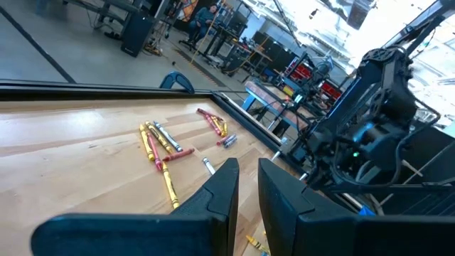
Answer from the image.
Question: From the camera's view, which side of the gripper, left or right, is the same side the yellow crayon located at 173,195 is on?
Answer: Left.

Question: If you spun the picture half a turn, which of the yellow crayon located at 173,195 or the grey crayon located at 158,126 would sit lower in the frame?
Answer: The grey crayon.

